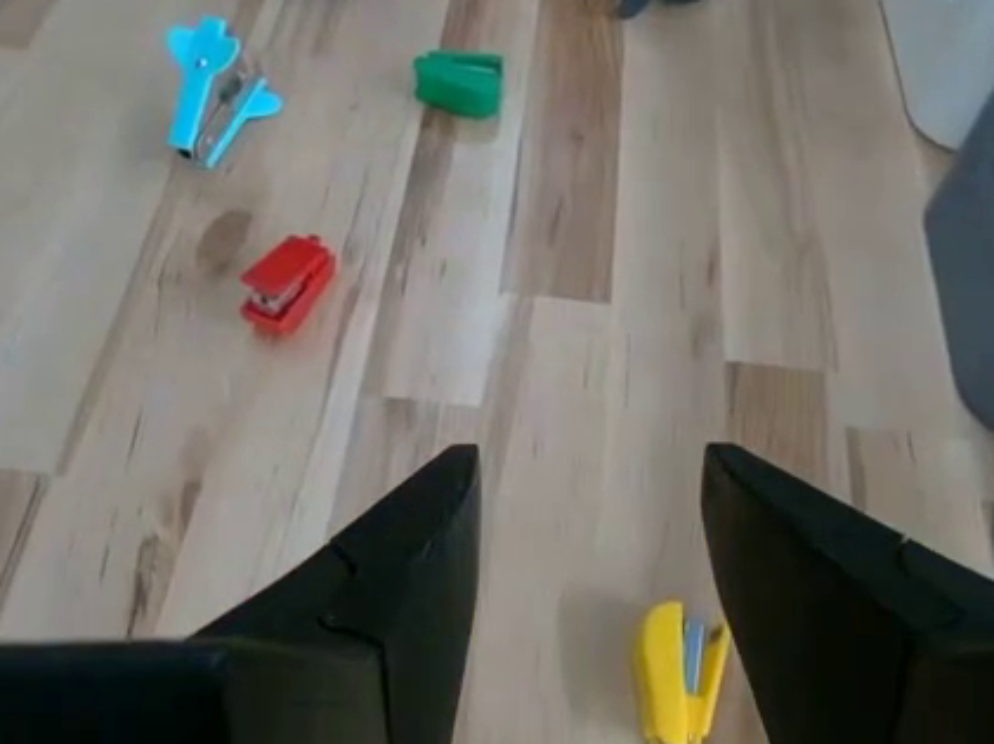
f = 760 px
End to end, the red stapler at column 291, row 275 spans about 37 mm.
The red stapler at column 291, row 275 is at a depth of 271 mm.
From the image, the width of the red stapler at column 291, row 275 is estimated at 24 mm.
